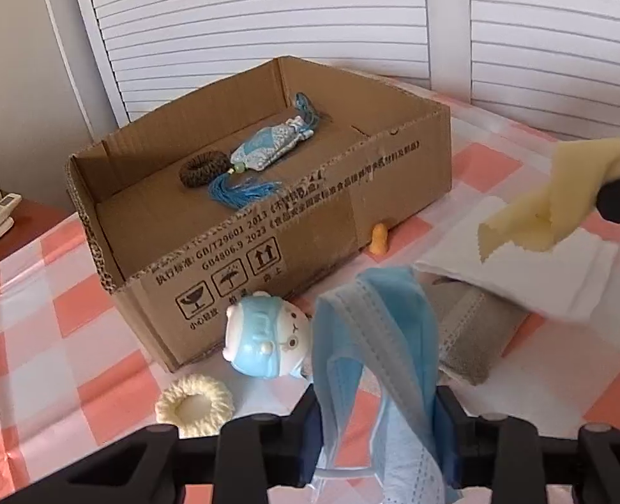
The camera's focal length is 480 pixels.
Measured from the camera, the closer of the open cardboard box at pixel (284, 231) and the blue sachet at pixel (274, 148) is the open cardboard box.
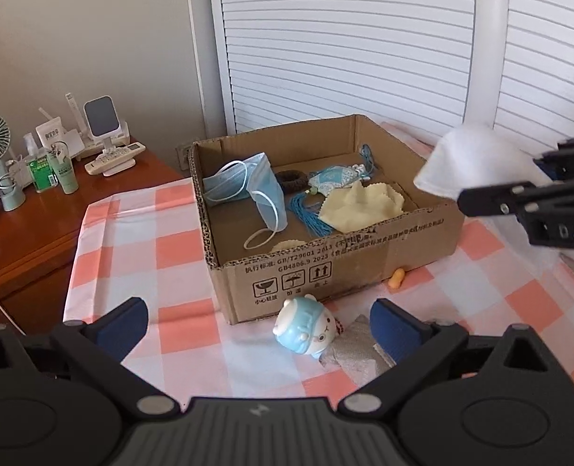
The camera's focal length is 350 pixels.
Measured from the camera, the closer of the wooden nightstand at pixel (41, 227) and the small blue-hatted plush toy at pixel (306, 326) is the small blue-hatted plush toy.
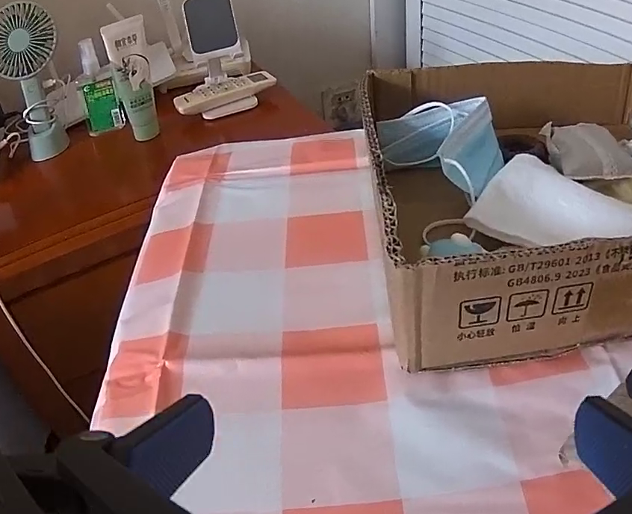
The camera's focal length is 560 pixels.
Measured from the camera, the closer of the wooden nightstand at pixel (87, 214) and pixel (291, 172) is pixel (291, 172).
